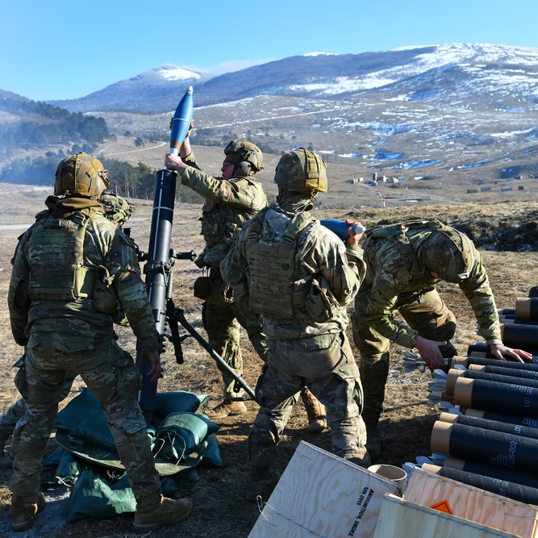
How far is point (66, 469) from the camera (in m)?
4.727
